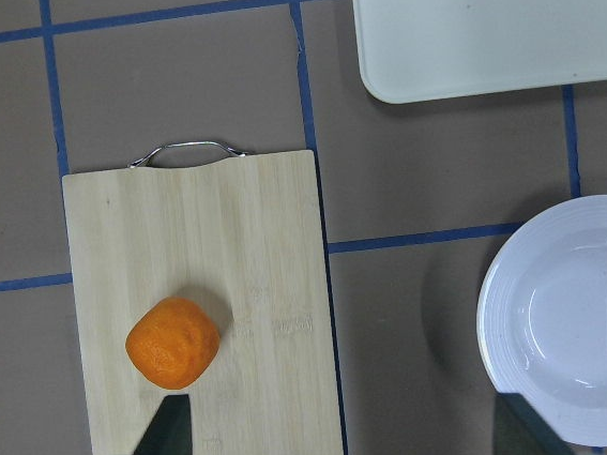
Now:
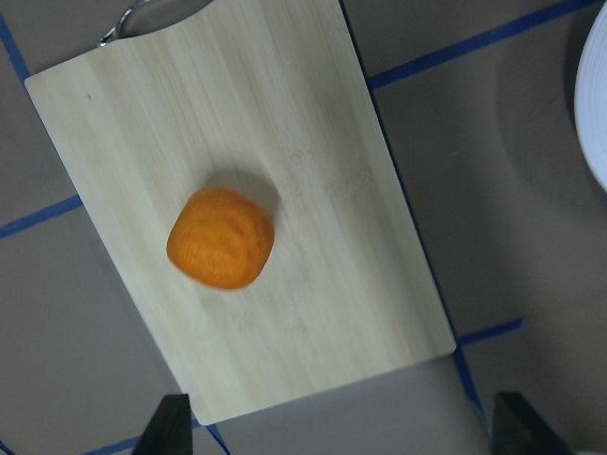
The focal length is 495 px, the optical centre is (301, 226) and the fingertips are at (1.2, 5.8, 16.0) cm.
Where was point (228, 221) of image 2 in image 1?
[183, 329]
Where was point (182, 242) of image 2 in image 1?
[141, 336]
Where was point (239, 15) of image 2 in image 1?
[240, 174]
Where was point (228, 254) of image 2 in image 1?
[174, 356]
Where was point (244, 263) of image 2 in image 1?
[185, 368]
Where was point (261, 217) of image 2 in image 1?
[211, 332]
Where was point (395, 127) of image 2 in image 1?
[340, 287]
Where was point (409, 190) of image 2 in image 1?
[339, 341]
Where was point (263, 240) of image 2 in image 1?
[207, 352]
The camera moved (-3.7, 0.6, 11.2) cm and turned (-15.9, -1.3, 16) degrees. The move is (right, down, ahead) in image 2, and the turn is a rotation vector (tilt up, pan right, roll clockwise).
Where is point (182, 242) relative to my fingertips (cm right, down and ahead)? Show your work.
Same point in image 1: (141, 336)
Lens distortion: small, but the shift is too small to rely on once the turn is undone
Depth ≈ 32.1 cm
Right of the camera = (x - centre x) · depth / focal length = (182 - 301) · 32.1 / 495 = -7.7 cm
Down from the camera = (y - centre y) · depth / focal length = (242 - 226) · 32.1 / 495 = 1.0 cm
Offset = (right, down, depth) - fingertips = (-7.7, 1.0, 32.1) - (1.2, 5.8, 16.0) = (-8.9, -4.8, 16.1) cm
Would the fingertips close on that exact spot? no
